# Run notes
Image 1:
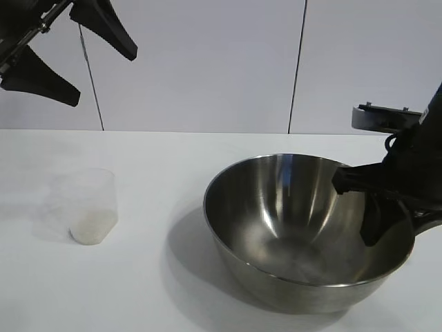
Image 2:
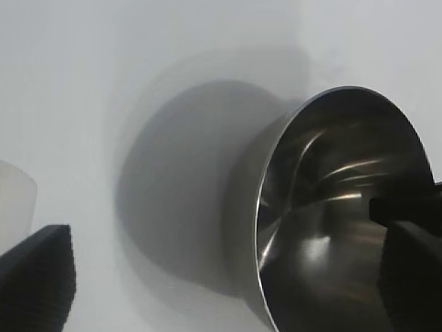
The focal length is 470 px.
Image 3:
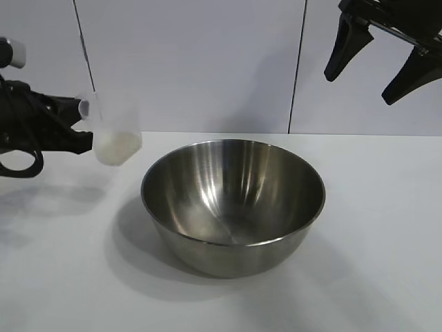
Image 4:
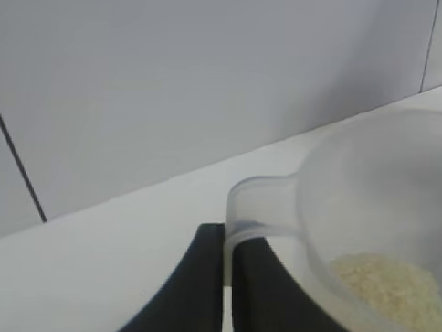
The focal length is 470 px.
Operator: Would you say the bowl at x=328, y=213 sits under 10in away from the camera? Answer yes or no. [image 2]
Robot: No.
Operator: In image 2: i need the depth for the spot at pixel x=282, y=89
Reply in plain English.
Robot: Its depth is about 17.1in.
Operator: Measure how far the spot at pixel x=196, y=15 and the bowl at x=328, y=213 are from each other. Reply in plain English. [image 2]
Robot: I get 8.3in.
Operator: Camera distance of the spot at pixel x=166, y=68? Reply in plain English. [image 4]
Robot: 14.7in, roughly.
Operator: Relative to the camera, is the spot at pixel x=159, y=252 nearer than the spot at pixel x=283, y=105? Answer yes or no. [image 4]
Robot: Yes.
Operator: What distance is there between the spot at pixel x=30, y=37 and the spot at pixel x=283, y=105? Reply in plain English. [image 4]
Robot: About 8.9in.
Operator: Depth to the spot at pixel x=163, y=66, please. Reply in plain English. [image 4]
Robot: About 14.6in from the camera.
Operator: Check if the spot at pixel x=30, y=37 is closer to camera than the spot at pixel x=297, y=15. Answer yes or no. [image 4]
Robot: Yes.
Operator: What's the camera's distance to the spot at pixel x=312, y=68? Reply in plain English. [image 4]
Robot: 17.0in from the camera.
